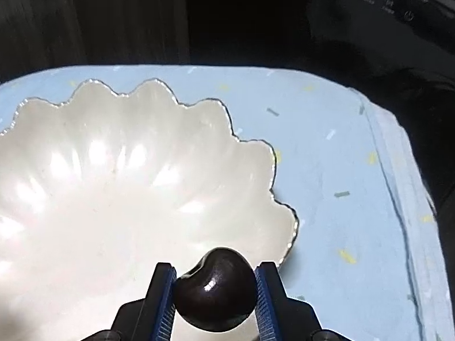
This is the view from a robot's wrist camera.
For my lab report, what is the width of the dark cherry seen at <217, 293> in cm? Answer in a sentence. Answer: The span of the dark cherry seen at <217, 293> from edge to edge is 2.8 cm.
As seen in the photo, which lies farther from the camera: the dark cherry seen at <217, 293> or the white scalloped bowl? Answer in a sentence. Answer: For the dark cherry seen at <217, 293> versus the white scalloped bowl, the deeper object is the white scalloped bowl.
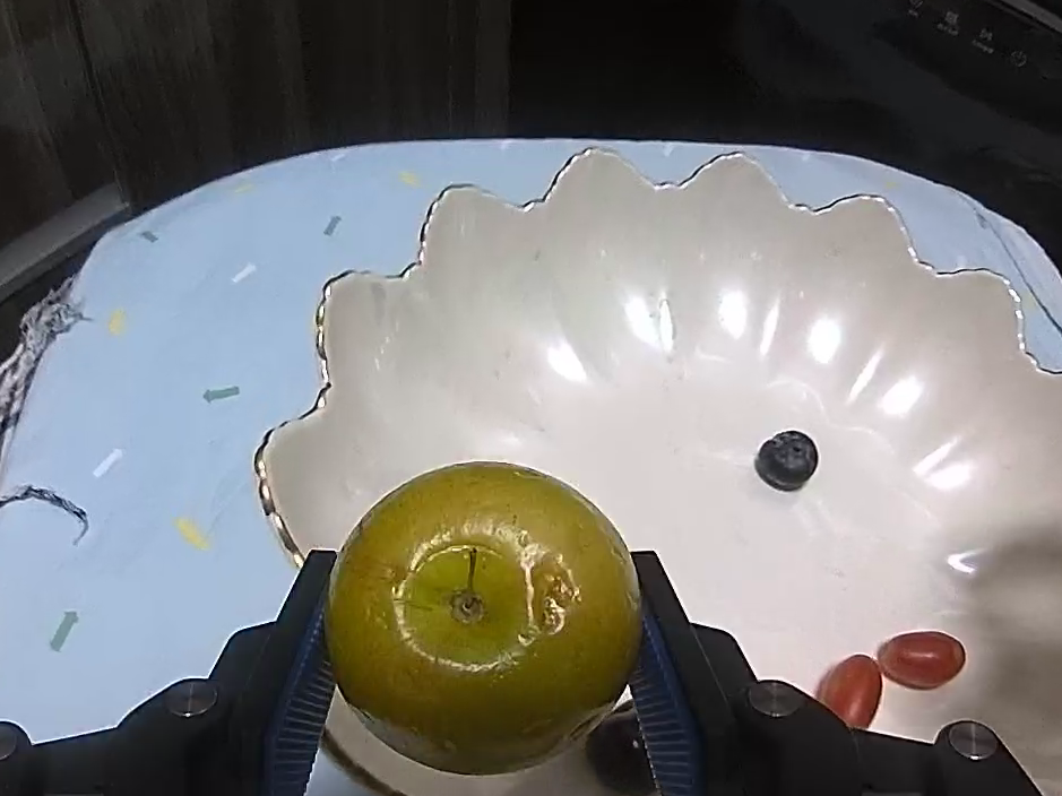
For my lab report, what is the width of the green apple in cm? Answer in a sentence. Answer: The span of the green apple from edge to edge is 4.4 cm.
As seen in the photo, which lies farther from the camera: the green apple or the dark fruit seen at <786, 460>? Answer in a sentence. Answer: For the green apple versus the dark fruit seen at <786, 460>, the deeper object is the dark fruit.
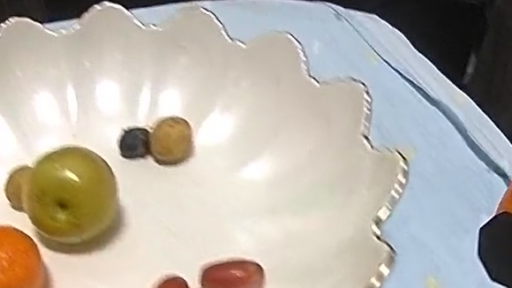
For my lab report, what is the width of the green plum-like fruit seen at <71, 192> in cm? Answer in a sentence. Answer: The span of the green plum-like fruit seen at <71, 192> from edge to edge is 4.5 cm.
As seen in the photo, which lies farther from the camera: the scalloped white bowl or the green plum-like fruit seen at <71, 192>? Answer in a sentence. Answer: For the scalloped white bowl versus the green plum-like fruit seen at <71, 192>, the deeper object is the scalloped white bowl.
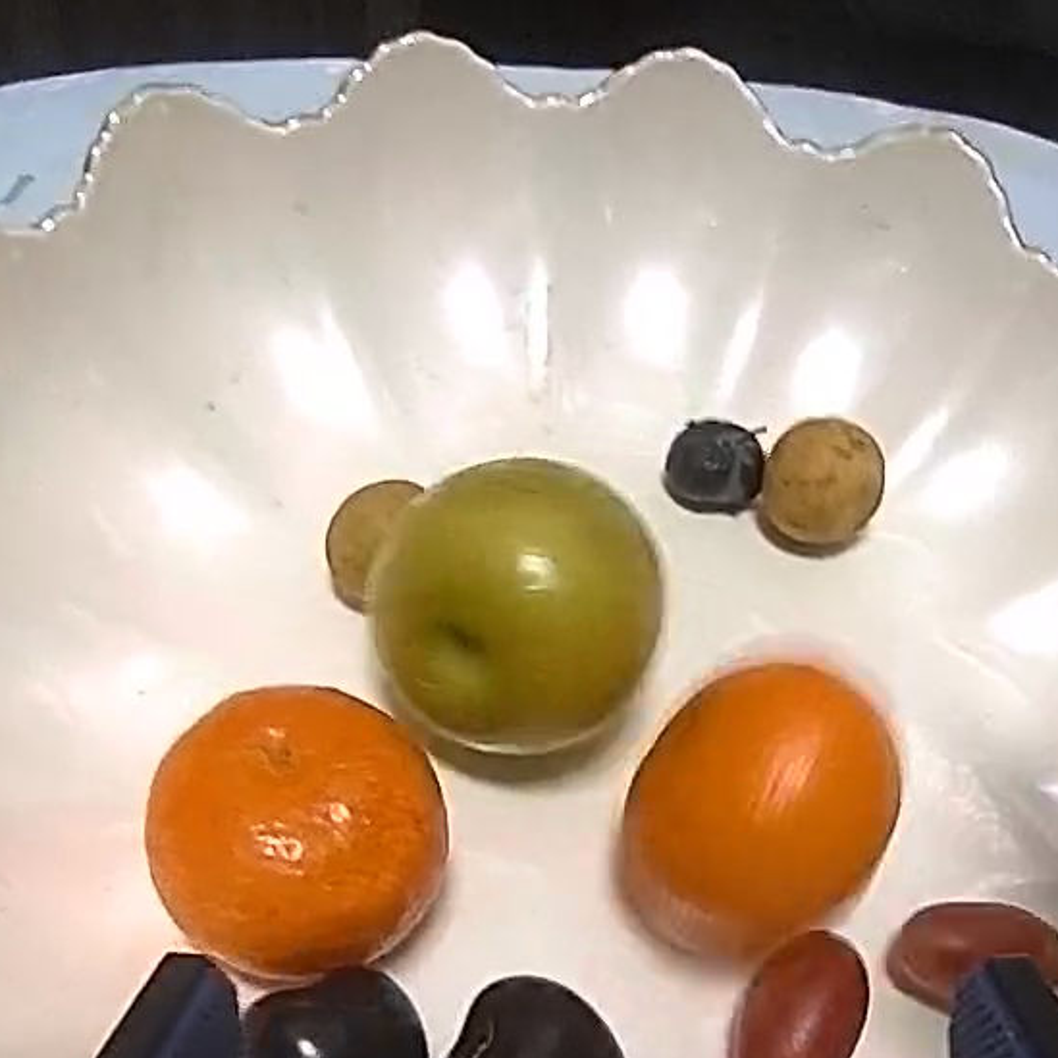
For my lab report, what is the width of the green fruit seen at <517, 592> in cm? Answer in a sentence. Answer: The span of the green fruit seen at <517, 592> from edge to edge is 4.6 cm.
